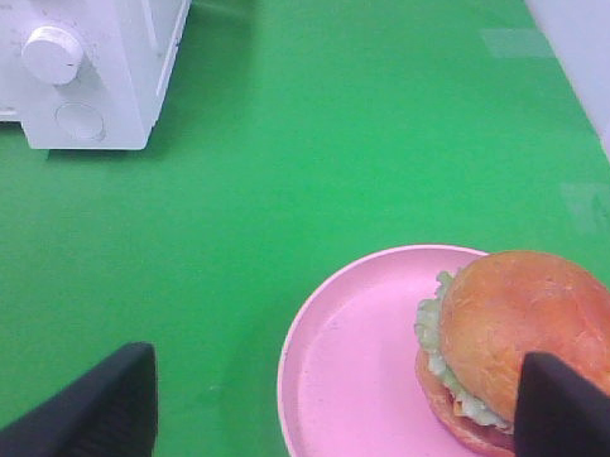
From the lens, the burger at [523, 342] is about 0.297 m away.
Of the point at [437, 239] and the pink plate at [356, 415], the lower depth value goes to the pink plate at [356, 415].
Between the point at [351, 149] and the point at [479, 304], the nearer to the camera turns out to be the point at [479, 304].
The camera sees the point at [317, 414] at a depth of 0.366 m.
Between the point at [178, 123] and the point at [378, 267], the greater distance from the camera belongs to the point at [178, 123].
The point at [307, 414] has a depth from the camera of 0.366 m.
The segment joining the pink plate at [356, 415] and the burger at [523, 342] has a length of 0.114 m.
